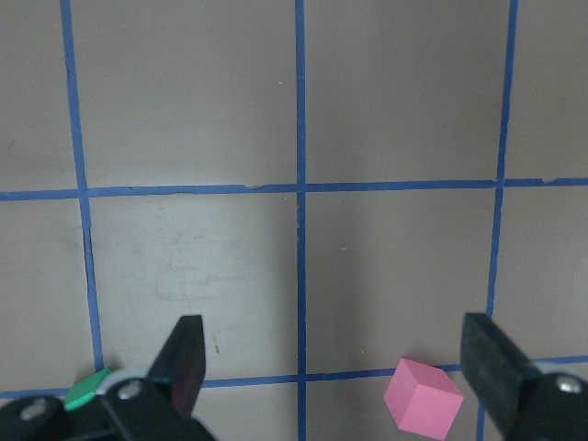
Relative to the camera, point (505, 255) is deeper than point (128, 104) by 2.8 in.
